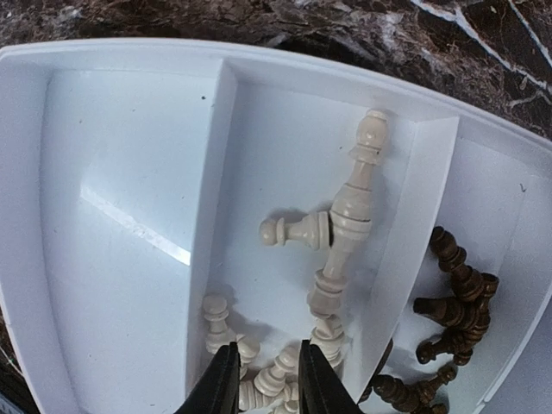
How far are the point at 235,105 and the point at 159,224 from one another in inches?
2.45

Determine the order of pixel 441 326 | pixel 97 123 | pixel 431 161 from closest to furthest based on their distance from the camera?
pixel 431 161
pixel 97 123
pixel 441 326

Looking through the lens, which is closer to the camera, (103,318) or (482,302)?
(482,302)

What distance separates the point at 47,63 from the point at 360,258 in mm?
166

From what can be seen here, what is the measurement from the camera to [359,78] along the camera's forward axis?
0.077 m

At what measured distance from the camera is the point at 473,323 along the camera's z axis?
0.391 feet

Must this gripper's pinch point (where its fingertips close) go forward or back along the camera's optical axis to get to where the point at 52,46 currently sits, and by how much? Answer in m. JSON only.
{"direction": "back", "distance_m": 0.019}

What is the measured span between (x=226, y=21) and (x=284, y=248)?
102 millimetres

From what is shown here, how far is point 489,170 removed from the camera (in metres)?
0.116

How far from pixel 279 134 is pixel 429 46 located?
0.083 metres

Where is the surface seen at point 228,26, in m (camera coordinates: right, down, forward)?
(-0.017, -0.078, 0.110)

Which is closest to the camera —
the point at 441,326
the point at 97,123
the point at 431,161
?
the point at 431,161

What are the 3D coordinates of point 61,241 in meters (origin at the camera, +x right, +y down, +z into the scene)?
(-0.111, 0.019, 0.132)

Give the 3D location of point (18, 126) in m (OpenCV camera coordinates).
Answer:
(-0.117, -0.038, 0.101)

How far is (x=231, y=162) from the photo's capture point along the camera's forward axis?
0.119 meters

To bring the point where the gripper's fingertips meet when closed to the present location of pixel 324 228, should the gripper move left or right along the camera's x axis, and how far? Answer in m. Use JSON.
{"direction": "right", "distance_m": 0.022}

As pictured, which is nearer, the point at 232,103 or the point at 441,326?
the point at 232,103

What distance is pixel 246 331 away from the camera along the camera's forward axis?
13.8cm

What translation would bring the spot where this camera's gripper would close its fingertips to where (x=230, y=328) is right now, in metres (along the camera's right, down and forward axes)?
(-0.019, 0.008, 0.044)

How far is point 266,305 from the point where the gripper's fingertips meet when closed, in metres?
0.041

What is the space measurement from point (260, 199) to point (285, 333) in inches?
2.70

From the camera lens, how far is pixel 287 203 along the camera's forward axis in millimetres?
122

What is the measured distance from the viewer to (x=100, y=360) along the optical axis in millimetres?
153

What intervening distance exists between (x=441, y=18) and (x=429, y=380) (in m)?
0.205

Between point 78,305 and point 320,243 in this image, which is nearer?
point 320,243

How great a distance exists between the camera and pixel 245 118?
0.115m

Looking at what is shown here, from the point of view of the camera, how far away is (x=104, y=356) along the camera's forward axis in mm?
151
